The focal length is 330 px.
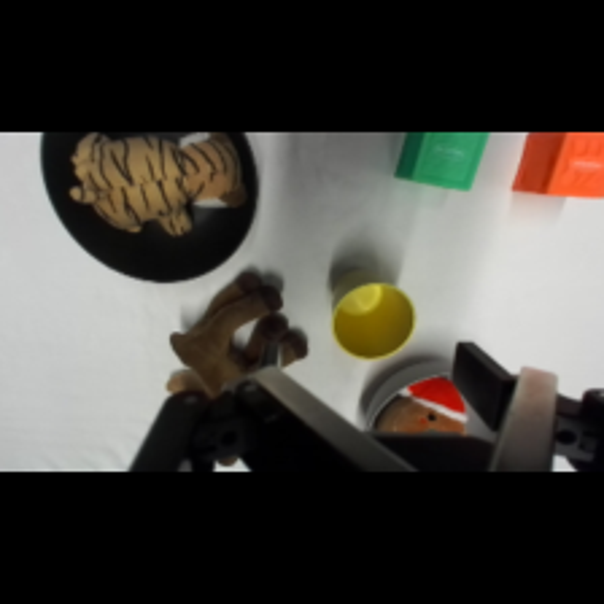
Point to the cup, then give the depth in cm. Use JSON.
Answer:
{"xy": [373, 319], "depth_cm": 37.2}

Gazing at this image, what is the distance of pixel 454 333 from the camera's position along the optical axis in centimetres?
40.3

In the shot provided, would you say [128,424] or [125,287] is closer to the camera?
[125,287]

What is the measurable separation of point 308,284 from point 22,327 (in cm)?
33.9

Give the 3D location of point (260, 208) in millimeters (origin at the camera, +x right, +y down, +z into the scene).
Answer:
(-45, -103, 345)

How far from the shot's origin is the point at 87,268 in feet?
1.183

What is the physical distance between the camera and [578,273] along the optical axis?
38.2 cm

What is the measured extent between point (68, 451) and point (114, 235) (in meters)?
0.332

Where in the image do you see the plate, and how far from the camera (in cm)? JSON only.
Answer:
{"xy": [384, 392], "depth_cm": 40.6}

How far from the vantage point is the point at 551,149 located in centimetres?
30.3

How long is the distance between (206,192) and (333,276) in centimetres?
16.2

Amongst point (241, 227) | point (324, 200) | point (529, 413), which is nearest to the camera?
point (529, 413)

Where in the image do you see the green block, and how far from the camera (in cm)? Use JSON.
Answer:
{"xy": [440, 157], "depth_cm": 28.7}

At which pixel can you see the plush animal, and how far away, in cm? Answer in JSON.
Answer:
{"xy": [217, 343], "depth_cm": 33.9}

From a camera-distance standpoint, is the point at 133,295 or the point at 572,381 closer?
the point at 133,295

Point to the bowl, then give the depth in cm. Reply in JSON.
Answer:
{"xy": [160, 260], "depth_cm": 32.5}

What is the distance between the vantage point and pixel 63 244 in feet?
1.151

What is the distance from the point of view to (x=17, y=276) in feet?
1.186

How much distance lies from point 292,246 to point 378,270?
102 millimetres

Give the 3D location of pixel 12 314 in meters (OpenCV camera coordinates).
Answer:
(-0.336, 0.009, 0.377)

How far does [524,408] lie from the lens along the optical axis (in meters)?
0.089

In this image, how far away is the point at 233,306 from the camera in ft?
1.123
